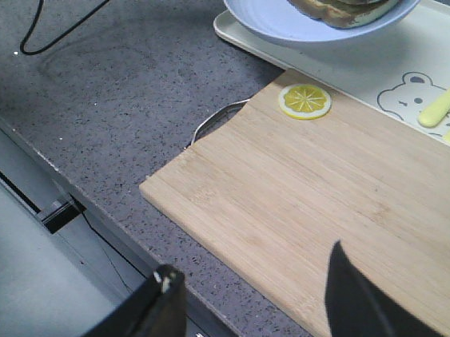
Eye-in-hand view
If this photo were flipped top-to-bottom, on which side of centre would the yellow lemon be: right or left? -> Right
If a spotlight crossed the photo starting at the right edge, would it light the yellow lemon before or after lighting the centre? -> Before
